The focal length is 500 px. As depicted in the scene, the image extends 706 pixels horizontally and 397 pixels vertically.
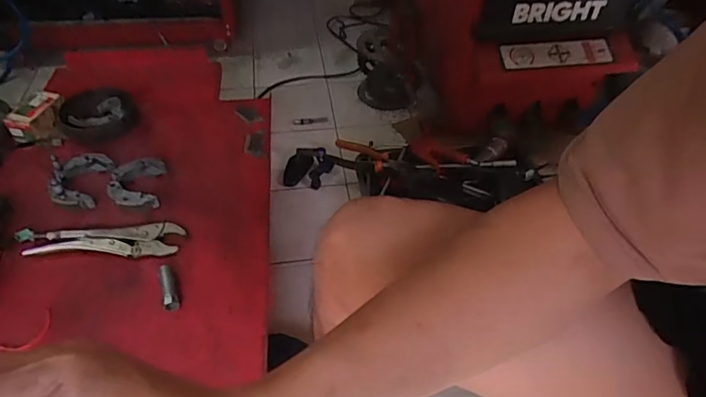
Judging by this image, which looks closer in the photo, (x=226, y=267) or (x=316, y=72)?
(x=226, y=267)

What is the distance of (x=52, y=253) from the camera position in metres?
0.741

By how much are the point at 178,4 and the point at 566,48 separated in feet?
3.510

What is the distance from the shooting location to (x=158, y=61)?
103.6cm

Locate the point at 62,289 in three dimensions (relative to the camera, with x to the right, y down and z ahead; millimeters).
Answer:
(-407, 127, 704)

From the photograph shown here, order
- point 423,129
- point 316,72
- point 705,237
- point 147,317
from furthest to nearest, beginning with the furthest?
point 316,72
point 423,129
point 147,317
point 705,237

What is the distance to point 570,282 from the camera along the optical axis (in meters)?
0.291

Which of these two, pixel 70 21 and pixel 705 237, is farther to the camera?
pixel 70 21

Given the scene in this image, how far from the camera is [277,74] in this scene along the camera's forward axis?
138.8cm

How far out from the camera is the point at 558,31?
1.077 metres

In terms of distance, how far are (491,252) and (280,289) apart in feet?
2.300

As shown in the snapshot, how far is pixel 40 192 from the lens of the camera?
2.598 feet

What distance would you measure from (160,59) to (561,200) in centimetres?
94.6

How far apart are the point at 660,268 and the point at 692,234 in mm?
31

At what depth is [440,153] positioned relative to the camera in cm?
106.2

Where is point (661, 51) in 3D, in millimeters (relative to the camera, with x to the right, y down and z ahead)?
(939, -448, 1535)

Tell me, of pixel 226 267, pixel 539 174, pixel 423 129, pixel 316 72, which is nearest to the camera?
pixel 226 267

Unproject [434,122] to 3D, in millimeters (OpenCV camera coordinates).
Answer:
(198, -185, 1223)

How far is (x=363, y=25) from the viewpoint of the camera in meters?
1.576

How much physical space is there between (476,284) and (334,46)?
4.319 feet

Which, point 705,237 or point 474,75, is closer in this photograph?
point 705,237

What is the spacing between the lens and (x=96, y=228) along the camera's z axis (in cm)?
76.6

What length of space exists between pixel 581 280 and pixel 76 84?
108.1 cm
